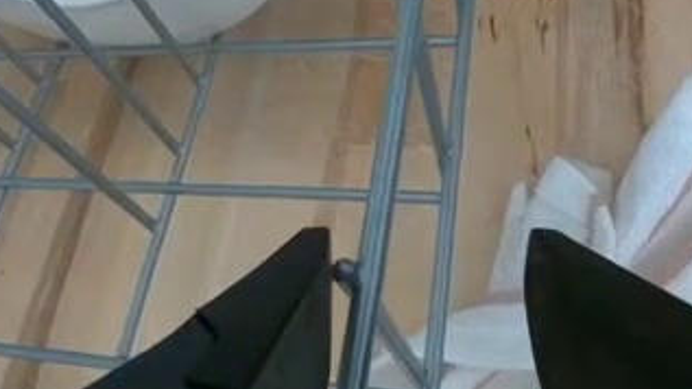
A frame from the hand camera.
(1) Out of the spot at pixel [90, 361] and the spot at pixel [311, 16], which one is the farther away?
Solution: the spot at pixel [311, 16]
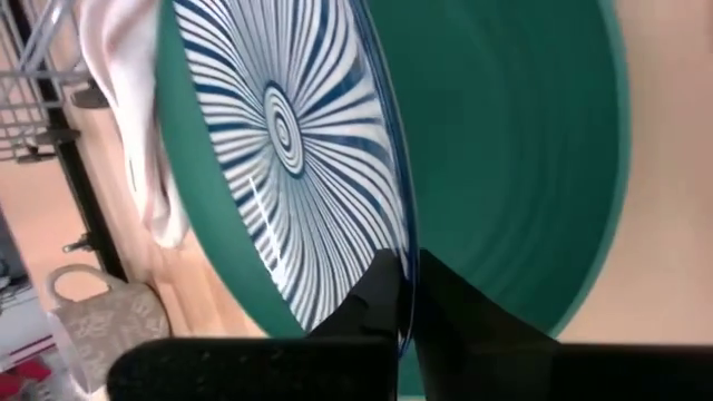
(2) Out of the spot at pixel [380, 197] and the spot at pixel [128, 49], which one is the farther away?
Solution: the spot at pixel [128, 49]
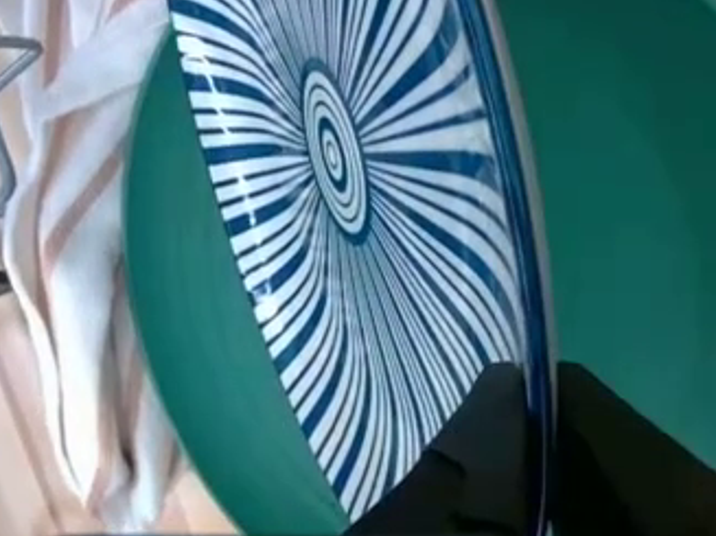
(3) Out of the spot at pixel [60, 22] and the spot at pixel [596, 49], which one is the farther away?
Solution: the spot at pixel [60, 22]
